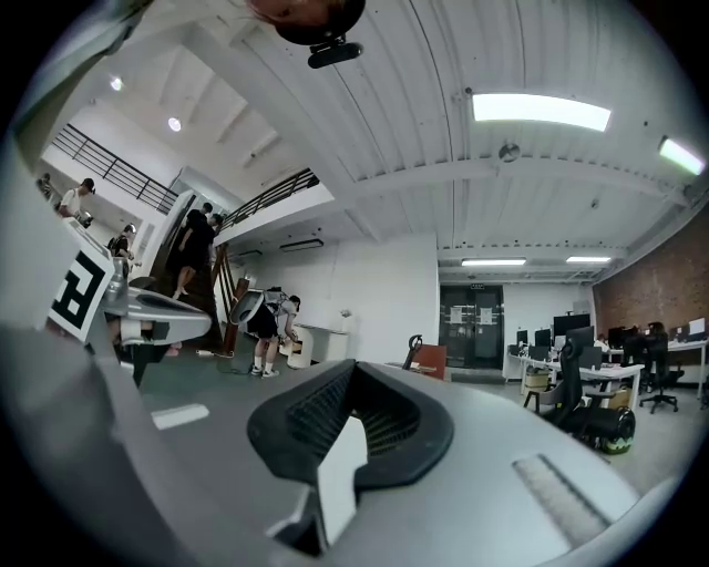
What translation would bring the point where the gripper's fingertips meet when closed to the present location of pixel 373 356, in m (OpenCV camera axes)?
(0.240, 1.151, 2.336)

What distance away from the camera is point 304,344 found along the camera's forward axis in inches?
100.26

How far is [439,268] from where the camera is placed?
12.374ft

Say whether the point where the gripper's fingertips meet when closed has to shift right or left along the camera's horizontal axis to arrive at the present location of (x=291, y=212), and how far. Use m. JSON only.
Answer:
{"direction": "left", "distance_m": 1.038}

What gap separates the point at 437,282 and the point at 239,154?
789.4cm

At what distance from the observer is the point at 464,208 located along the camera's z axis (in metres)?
2.053

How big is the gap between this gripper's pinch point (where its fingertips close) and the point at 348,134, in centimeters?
196.7

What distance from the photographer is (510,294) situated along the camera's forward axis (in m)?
3.612

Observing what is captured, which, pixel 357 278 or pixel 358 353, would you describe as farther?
pixel 357 278

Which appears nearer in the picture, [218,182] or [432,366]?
[432,366]

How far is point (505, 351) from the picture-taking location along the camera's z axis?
328.2 centimetres

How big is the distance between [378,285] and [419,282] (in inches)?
26.64

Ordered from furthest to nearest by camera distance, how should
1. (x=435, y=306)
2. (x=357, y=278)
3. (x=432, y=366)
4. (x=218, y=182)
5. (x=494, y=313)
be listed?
(x=218, y=182), (x=494, y=313), (x=357, y=278), (x=435, y=306), (x=432, y=366)

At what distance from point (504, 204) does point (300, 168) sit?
6310mm

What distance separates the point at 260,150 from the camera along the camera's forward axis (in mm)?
4588

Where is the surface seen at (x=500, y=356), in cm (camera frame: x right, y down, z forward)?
(373.0, 204.5, 337.7)

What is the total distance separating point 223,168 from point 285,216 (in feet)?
19.595

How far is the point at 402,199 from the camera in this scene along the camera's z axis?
7.110 ft

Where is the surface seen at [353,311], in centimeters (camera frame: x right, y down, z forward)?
(-8.5, 57.1, 283.6)

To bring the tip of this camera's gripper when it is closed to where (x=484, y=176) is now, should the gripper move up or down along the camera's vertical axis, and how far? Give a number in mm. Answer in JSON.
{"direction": "up", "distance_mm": 1092}

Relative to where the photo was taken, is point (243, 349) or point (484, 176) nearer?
point (484, 176)

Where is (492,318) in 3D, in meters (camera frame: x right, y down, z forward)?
(3.633, 1.081, 3.757)

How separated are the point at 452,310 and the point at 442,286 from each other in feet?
2.519

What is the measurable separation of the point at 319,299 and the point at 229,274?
6.637 feet

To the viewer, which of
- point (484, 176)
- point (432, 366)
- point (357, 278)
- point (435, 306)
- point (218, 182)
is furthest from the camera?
point (218, 182)

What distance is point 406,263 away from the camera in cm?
269.3

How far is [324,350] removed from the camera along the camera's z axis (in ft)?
9.264
